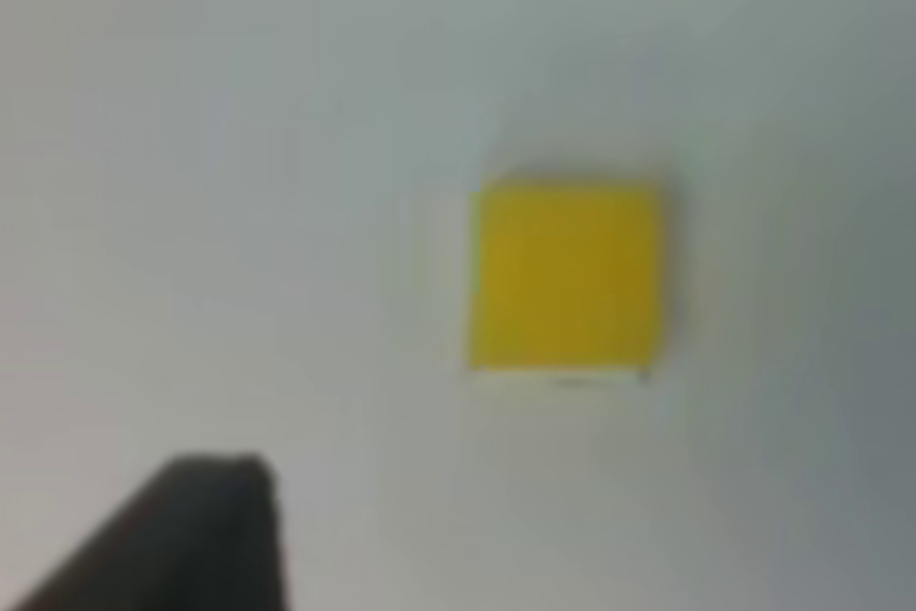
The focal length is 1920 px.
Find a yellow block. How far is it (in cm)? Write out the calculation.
Location: (568, 295)
Edges: (566, 183), (566, 369)
Size in the image = 369 - 183 = 186 px
Physical size ~ 3.9 cm
Depth = focal length * physical size / size in the image = 1920 * 3.9 / 186 = 40.3 cm
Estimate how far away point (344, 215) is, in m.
0.446
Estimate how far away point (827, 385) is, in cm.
44.9
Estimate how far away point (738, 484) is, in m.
0.441
